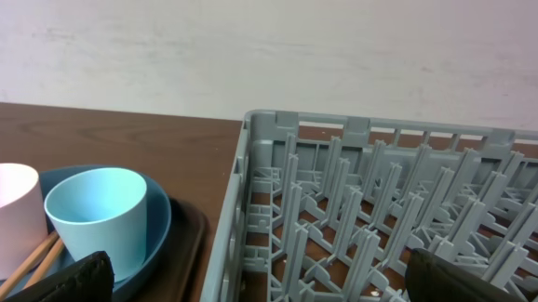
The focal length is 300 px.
> If you scanned the image starting at its left edge, which would you reach last, the pink cup at pixel (1, 218) or the light blue cup at pixel (94, 203)?
the light blue cup
> Is the pink cup at pixel (1, 218)'s pixel x-coordinate greater than half the image width?
no
> If only the left half of the picture were blacked out, would the light blue cup at pixel (94, 203) be mostly blacked out too?
yes
